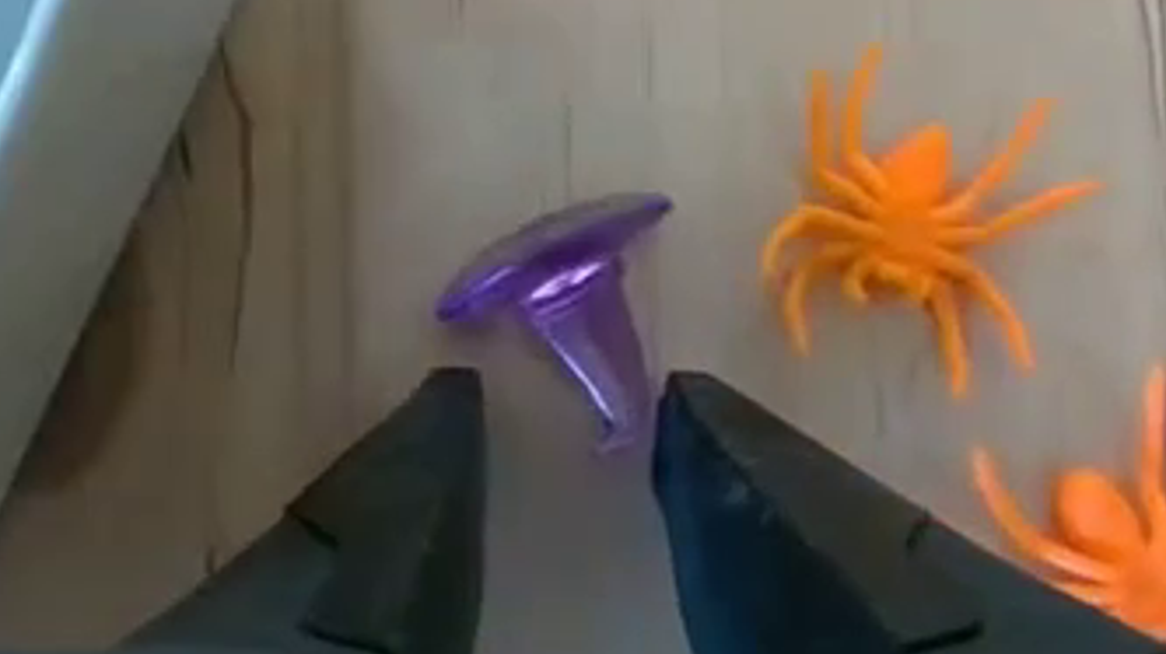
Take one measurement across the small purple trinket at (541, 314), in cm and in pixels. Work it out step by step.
Real size ~ 1.8 cm
Edge pixels: (439, 306), (631, 322)
Size in the image = sqrt((631 - 439)**2 + (322 - 306)**2) = 193 px
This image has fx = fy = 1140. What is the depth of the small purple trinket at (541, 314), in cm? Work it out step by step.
Depth = focal length * real size / size in the image = 1140 * 1.8 / 193 = 10.6 cm
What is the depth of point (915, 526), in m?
0.073
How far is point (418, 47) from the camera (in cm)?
11.1
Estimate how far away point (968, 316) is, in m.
0.107
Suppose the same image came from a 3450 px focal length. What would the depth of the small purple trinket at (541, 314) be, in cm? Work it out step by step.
Depth = focal length * real size / size in the image = 3450 * 1.8 / 193 = 32.2 cm
